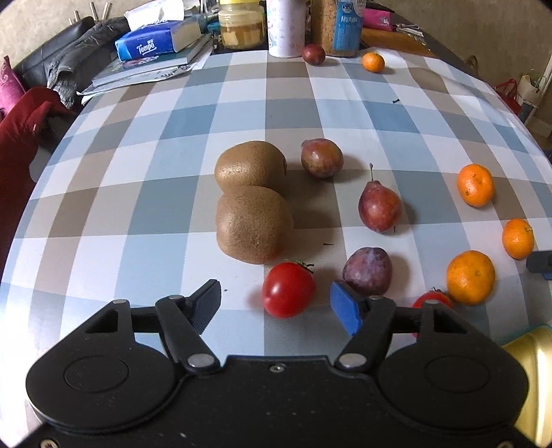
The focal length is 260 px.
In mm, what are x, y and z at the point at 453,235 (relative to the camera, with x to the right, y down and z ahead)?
(163, 10, 200)

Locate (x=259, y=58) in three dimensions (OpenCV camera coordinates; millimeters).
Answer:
(-32, -293, 383)

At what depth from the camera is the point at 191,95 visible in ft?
1.063

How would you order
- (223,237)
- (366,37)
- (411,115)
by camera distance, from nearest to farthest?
(223,237) → (411,115) → (366,37)

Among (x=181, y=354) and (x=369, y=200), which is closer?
(x=181, y=354)

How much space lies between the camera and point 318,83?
0.328m

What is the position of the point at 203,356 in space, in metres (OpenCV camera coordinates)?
(-0.020, 0.035, 0.060)

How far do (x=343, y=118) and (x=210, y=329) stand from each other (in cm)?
26.4

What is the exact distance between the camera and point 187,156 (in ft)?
0.843

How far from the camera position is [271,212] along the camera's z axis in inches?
6.58

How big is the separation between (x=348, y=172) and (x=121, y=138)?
289mm

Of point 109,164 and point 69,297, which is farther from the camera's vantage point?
point 109,164

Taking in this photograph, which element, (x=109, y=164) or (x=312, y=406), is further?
(x=109, y=164)

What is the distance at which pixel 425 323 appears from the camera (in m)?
0.073

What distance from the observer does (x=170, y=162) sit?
0.253 meters

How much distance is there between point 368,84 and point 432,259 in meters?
0.280

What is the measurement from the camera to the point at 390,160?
0.809ft

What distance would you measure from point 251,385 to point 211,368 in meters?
0.012

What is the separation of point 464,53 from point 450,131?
174.7cm

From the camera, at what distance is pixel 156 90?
345 mm

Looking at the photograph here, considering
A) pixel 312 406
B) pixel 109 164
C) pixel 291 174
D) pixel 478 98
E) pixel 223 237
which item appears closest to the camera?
pixel 312 406

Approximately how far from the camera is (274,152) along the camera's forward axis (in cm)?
19.9

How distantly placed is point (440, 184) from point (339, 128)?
0.128 m
